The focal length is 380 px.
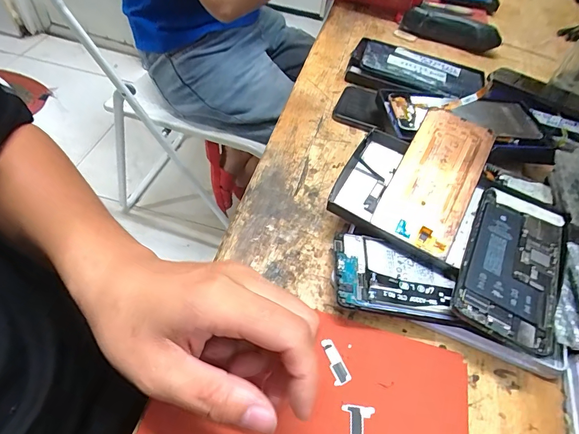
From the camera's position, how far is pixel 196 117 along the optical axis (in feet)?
2.75

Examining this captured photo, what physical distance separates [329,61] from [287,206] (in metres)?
0.26

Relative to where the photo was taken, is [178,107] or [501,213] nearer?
[501,213]

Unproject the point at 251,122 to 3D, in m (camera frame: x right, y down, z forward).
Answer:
(-0.081, -0.199, 0.802)

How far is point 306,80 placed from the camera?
0.49 m

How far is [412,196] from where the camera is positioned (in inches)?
13.19

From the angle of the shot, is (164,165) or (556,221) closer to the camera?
(556,221)

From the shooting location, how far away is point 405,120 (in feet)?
1.33

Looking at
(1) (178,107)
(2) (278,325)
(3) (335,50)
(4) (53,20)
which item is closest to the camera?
(2) (278,325)

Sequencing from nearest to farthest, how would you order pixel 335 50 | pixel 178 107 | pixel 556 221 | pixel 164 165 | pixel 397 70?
1. pixel 556 221
2. pixel 397 70
3. pixel 335 50
4. pixel 178 107
5. pixel 164 165

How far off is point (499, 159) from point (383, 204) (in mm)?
140

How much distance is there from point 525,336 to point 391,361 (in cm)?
9.2

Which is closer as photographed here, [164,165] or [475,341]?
[475,341]

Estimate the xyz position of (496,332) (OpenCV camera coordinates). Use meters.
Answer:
(0.142, 0.079, 0.260)

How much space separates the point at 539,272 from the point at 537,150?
0.14 m

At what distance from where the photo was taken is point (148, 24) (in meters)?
0.71

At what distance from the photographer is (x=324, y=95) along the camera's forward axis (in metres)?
0.47

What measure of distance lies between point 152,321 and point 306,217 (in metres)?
0.19

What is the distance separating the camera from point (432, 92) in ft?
1.49

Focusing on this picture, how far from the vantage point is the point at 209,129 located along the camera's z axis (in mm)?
846

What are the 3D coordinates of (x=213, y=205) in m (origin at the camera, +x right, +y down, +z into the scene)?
(-0.204, -0.031, 1.011)

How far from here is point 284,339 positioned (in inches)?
7.33

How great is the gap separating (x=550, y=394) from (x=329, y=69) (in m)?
0.42
